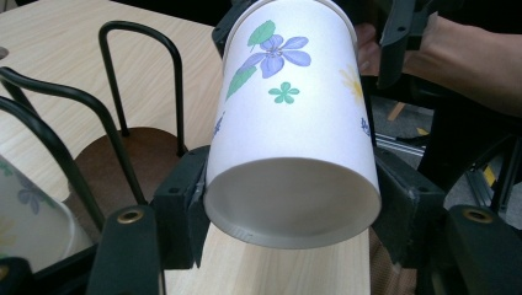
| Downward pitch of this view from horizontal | 46 degrees |
